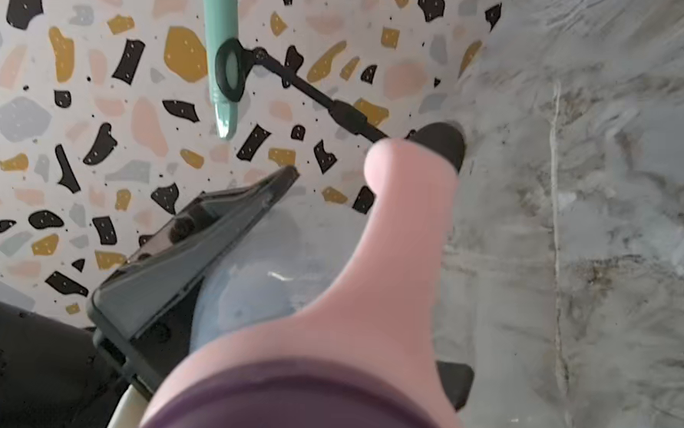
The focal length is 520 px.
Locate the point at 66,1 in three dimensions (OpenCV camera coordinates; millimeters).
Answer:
(-324, -229, 587)

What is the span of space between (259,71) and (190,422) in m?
0.649

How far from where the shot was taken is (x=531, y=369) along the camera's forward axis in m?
0.439

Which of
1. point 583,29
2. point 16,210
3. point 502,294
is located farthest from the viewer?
point 16,210

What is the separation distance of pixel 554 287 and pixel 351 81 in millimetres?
392

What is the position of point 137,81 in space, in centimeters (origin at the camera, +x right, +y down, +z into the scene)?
(-26.3, -15.5, 64.3)

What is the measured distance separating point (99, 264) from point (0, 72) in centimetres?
26.4

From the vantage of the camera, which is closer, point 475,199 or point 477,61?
point 475,199

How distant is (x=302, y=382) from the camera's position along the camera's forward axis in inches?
2.96

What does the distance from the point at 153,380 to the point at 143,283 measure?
3.6 cm

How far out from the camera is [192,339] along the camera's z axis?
0.171m

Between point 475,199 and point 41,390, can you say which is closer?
point 41,390

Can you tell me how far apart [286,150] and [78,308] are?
1.246ft

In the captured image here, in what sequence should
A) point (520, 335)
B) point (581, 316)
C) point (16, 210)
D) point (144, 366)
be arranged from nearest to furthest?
point (144, 366) < point (581, 316) < point (520, 335) < point (16, 210)

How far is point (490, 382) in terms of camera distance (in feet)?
1.518

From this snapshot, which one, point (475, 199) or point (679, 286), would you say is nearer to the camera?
point (679, 286)

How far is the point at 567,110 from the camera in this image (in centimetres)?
52.7

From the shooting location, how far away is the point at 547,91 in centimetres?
55.7

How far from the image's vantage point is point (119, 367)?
187 millimetres

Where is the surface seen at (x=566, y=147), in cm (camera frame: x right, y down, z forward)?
(20.6, -5.6, 51.0)

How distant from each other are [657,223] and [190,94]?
529mm

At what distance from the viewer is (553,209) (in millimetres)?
492

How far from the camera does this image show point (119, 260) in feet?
2.370
